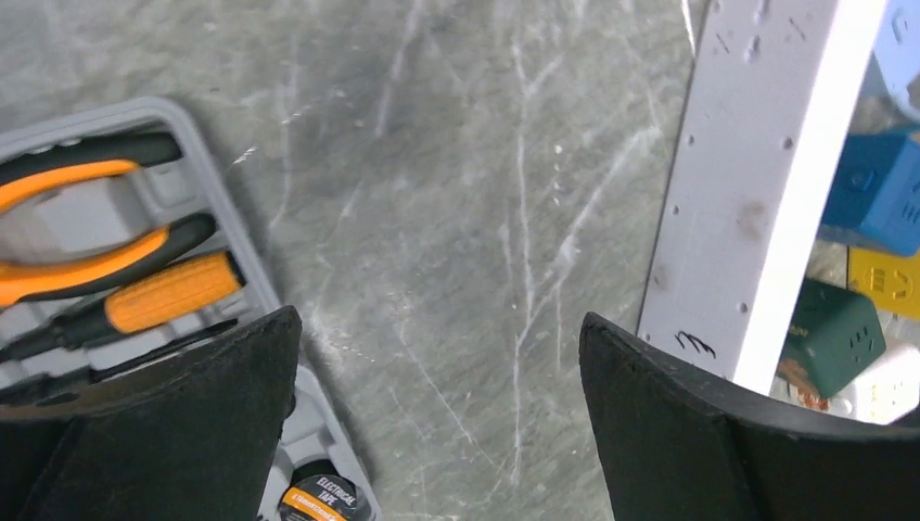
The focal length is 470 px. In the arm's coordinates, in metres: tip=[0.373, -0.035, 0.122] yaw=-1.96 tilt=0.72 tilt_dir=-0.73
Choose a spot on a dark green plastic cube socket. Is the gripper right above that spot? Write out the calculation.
Dark green plastic cube socket: at (834, 341)
Going straight down, the gripper lands at: (389, 252)
Error right in the picture ~ 0.276 m
Error up in the picture ~ -0.061 m
Picture right, in the arm's axes = (cos(yaw), sin(yaw)) = (cos(-1.96), sin(-1.96)) = (-0.379, -0.925)
Picture up, in the arm's axes = (-sin(yaw), cos(yaw)) = (0.925, -0.379)
Move = error right * picture right + error up * picture up = 0.276 * (-0.379, -0.925) + (-0.061) * (0.925, -0.379) = (-0.161, -0.232) m
Goal = tip + move = (0.373, -0.035) + (-0.161, -0.232) = (0.212, -0.267) m
Distance to move = sqrt((-0.161)**2 + (-0.232)**2) = 0.282 m
Lined up (within 0.02 m)? 0.282 >= 0.02, so no
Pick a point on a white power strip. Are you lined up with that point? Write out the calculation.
White power strip: at (783, 48)
Going straight down, the gripper lands at: (389, 252)
Error right in the picture ~ 0.183 m
Error up in the picture ~ 0.104 m
Picture right, in the arm's axes = (cos(yaw), sin(yaw)) = (cos(-1.96), sin(-1.96)) = (-0.379, -0.925)
Picture up, in the arm's axes = (-sin(yaw), cos(yaw)) = (0.925, -0.379)
Move = error right * picture right + error up * picture up = 0.183 * (-0.379, -0.925) + 0.104 * (0.925, -0.379) = (0.027, -0.209) m
Goal = tip + move = (0.373, -0.035) + (0.027, -0.209) = (0.400, -0.244) m
Distance to move = sqrt(0.027**2 + (-0.209)**2) = 0.211 m
Lined up (within 0.02 m)? 0.211 >= 0.02, so no
